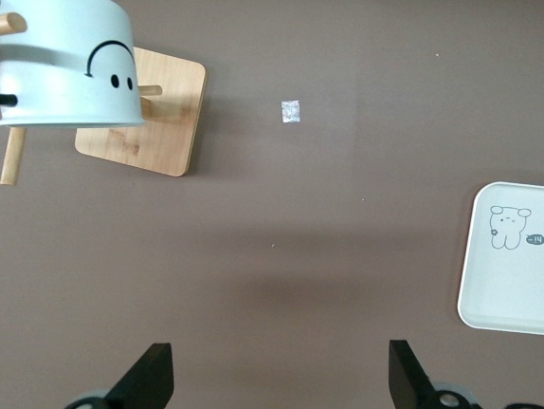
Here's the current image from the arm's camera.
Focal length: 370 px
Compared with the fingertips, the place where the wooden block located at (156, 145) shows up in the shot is higher.
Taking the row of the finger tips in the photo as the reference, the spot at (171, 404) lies below it.
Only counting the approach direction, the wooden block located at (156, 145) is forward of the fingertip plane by 0.362 metres.
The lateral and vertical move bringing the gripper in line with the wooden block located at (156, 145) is 0.200 metres to the left and 0.123 metres up.
